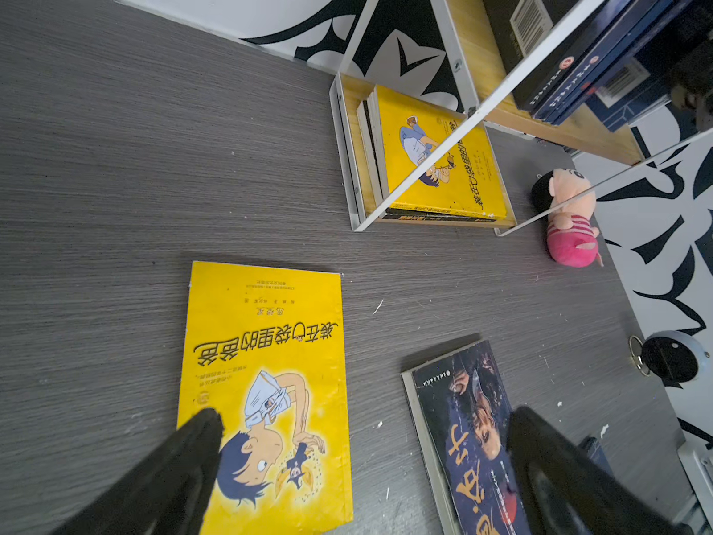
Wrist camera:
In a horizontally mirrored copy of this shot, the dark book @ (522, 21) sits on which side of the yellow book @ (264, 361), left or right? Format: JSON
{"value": "left"}
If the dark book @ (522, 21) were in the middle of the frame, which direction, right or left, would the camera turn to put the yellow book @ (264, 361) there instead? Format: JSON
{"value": "left"}
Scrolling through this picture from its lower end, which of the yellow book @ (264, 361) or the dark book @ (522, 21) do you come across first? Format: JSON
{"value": "the yellow book"}
